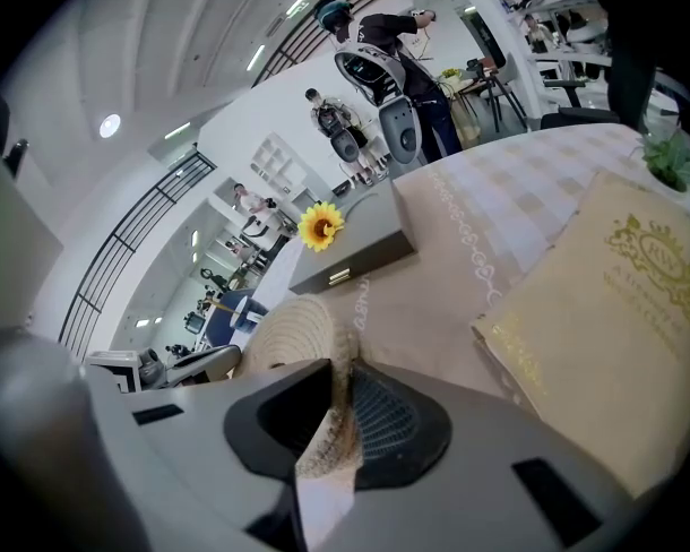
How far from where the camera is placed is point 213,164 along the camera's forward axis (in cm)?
333.5

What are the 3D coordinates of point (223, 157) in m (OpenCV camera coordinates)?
(-2.899, -2.833, 3.125)

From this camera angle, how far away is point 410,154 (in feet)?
3.397

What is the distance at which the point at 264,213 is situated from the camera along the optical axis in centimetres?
333.4

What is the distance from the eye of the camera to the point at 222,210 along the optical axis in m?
3.570

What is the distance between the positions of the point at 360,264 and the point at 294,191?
3.664 metres

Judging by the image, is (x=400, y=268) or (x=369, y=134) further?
(x=369, y=134)

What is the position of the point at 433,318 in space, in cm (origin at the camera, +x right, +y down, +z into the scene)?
(9.1, 4.4, 16.3)

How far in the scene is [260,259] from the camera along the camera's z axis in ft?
13.198

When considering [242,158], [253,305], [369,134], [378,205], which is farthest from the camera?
[242,158]

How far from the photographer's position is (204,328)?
169.6 centimetres

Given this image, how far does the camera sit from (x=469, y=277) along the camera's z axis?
0.158 meters

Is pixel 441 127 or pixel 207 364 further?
pixel 441 127

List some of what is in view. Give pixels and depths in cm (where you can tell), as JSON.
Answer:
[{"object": "gold crest", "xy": [655, 255]}, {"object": "grey box", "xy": [348, 258], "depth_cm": 24.9}, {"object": "small plant", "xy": [671, 154]}]

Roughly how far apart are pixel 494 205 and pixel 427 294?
0.156 metres

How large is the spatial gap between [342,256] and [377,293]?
0.251 feet

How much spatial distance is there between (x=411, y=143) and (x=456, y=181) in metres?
1.113

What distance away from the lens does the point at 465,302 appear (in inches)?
5.85
